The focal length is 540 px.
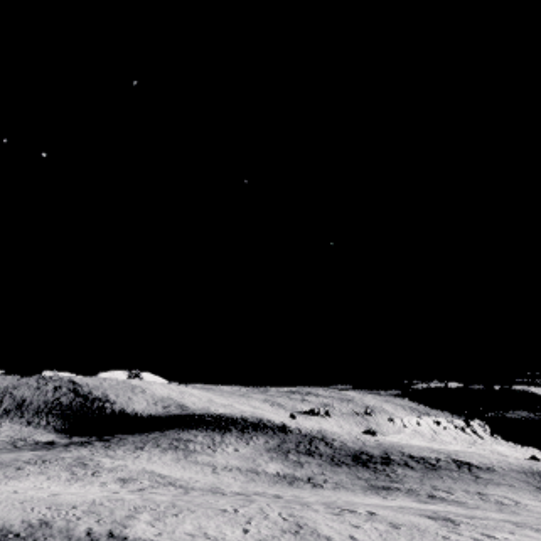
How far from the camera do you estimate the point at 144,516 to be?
736 inches

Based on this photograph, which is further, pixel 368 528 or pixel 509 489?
pixel 509 489

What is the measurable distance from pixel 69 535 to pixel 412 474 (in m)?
48.6

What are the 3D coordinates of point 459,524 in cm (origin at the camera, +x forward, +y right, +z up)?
(1954, 761, -1047)

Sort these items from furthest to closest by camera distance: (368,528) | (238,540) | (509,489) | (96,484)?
(509,489) → (96,484) → (368,528) → (238,540)

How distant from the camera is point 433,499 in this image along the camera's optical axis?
42258 mm

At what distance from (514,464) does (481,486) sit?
16236mm

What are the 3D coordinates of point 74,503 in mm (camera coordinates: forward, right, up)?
(20782, -7239, -9137)

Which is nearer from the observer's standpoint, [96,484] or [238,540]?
[238,540]

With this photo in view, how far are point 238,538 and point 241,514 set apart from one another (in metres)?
4.01

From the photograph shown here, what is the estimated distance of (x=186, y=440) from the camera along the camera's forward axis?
7458cm

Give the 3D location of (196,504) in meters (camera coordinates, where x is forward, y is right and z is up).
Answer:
(22.43, -3.03, -10.25)

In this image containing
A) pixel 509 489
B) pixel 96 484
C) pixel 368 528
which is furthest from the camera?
pixel 509 489

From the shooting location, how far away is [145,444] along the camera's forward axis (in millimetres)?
71073

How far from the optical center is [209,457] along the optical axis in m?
63.9

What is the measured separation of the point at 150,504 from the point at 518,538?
1421 centimetres

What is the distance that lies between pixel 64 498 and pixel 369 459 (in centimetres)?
5084

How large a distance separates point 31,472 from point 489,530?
36651 millimetres

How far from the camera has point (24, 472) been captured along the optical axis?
4307cm

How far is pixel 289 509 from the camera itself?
71.4 feet

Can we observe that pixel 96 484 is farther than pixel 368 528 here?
Yes

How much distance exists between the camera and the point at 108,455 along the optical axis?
194 ft

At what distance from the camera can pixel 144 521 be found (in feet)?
58.3
